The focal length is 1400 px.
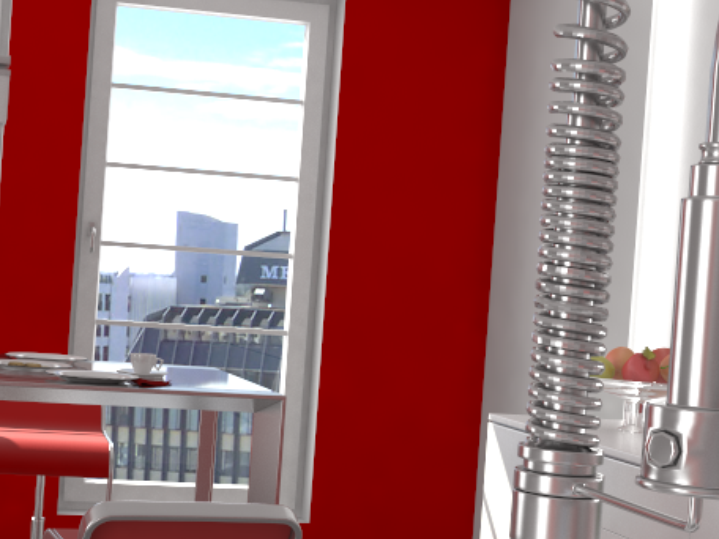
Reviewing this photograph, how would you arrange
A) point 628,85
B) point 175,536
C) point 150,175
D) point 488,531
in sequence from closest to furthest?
point 175,536, point 488,531, point 628,85, point 150,175

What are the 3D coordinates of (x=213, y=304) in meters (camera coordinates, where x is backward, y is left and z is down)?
(-5.54, 0.58, 0.14)

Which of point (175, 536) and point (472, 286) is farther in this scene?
point (472, 286)

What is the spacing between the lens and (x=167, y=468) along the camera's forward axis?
5.49 metres

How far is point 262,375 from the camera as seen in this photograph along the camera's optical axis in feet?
18.4

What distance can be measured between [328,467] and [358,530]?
0.93 feet

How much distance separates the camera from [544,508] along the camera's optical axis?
2.13ft

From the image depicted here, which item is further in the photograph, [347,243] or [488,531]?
[347,243]

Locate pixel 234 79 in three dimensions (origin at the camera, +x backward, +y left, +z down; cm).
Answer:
(-556, 50, -76)

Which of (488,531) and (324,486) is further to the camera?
(324,486)

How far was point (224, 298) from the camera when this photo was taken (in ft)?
18.2

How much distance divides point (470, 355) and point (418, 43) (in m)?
1.27

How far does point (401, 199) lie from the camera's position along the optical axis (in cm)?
564

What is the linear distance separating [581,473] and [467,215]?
201 inches

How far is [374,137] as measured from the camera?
5.60 m

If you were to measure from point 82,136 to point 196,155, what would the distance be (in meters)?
0.46

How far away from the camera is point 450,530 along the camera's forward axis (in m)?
5.72

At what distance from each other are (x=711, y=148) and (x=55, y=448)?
3619 millimetres

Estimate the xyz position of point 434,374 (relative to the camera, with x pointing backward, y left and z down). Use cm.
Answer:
(-569, -30, 42)

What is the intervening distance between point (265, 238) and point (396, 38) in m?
0.95

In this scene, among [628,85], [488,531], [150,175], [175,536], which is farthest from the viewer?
[150,175]

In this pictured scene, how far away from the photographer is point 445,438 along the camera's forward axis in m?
5.71

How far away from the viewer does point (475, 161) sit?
5.74 m
